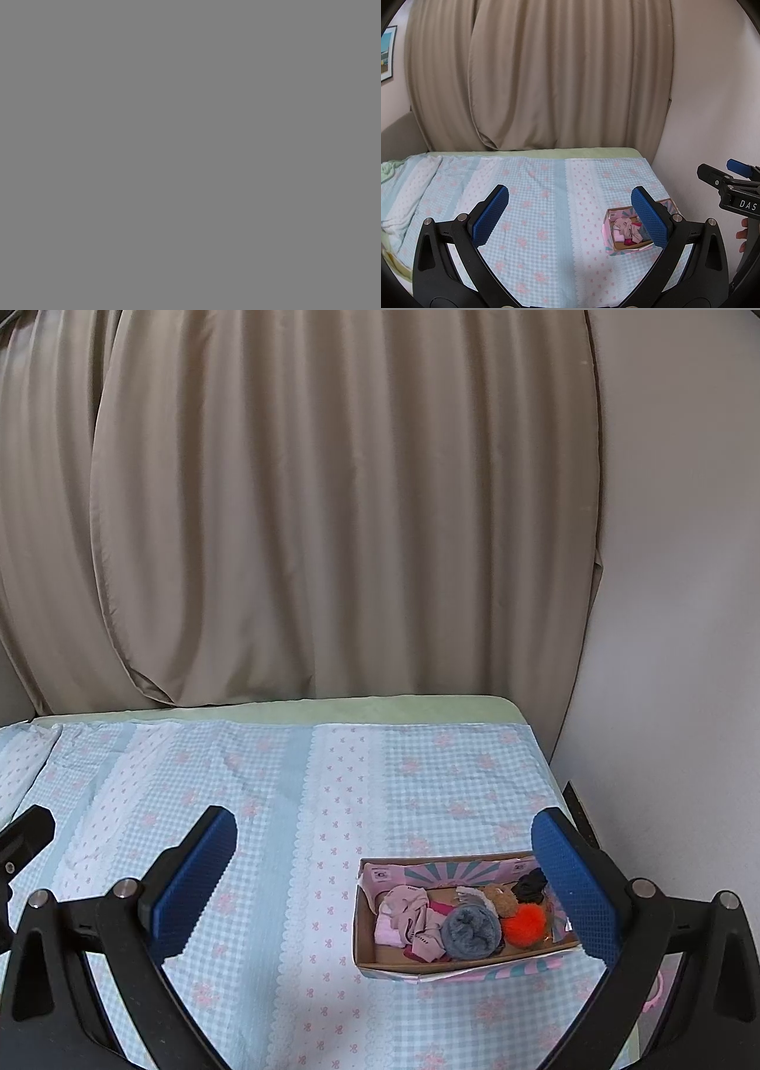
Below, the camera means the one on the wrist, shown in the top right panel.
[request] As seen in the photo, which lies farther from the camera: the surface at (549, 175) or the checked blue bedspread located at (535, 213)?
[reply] The surface at (549, 175).
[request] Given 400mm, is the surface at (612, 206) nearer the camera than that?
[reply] Nope.
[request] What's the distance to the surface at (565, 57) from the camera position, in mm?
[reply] About 715mm.
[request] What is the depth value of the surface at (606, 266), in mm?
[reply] About 361mm.
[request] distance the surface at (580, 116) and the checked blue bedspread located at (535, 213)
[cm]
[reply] About 65.3cm.
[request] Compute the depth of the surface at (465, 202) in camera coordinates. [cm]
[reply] About 54.6cm.
